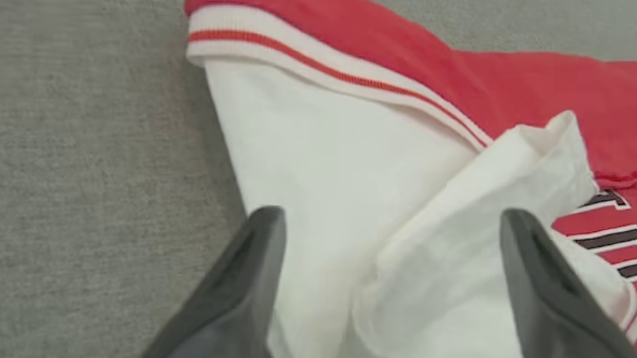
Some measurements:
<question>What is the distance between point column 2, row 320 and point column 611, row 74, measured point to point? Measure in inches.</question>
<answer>~11.8in</answer>
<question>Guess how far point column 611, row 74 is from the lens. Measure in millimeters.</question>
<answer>~283mm</answer>
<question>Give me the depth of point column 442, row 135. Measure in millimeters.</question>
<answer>~179mm</answer>
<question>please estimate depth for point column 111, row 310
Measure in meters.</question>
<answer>~0.132m</answer>
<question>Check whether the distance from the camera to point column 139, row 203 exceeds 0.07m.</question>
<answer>yes</answer>
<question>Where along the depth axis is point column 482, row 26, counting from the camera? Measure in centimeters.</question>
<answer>~29.5cm</answer>
